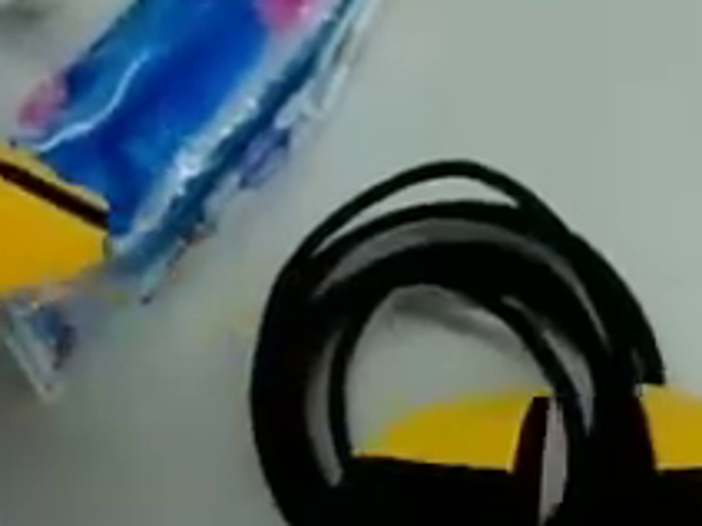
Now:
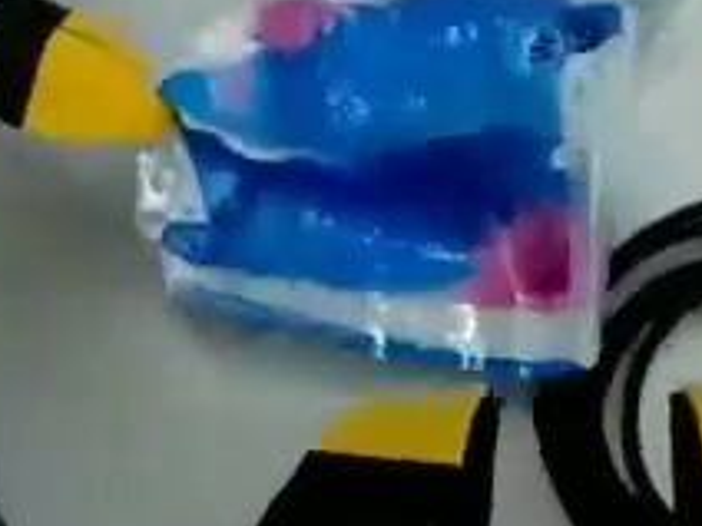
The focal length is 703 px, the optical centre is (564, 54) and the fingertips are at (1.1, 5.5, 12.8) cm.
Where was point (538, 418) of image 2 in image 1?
[264, 461]
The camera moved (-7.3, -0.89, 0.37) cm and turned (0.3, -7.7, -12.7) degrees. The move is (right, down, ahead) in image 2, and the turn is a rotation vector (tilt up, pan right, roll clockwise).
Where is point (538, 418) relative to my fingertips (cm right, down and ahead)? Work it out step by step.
Same point in image 1: (264, 461)
Lens distortion: too large to triangulate
Depth by eye: about 15.8 cm
Right of the camera: about -0.7 cm
Down from the camera: about 9.1 cm
From the fingertips = (right, down, depth) - fingertips = (-0.7, 9.1, 15.8) - (1.1, 5.5, 12.8) = (-1.8, 3.6, 3.0) cm
If I closed now, would that point be between the fingertips? no
